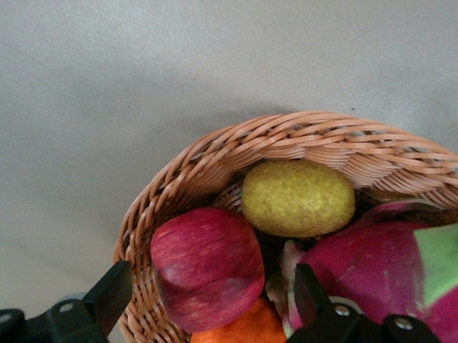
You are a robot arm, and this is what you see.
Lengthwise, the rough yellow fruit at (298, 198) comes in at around 6.3 cm.
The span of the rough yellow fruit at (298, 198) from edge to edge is 4.5 cm.
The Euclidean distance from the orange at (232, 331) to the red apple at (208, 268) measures 5.8 cm.
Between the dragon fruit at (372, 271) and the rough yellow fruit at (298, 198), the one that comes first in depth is the dragon fruit.
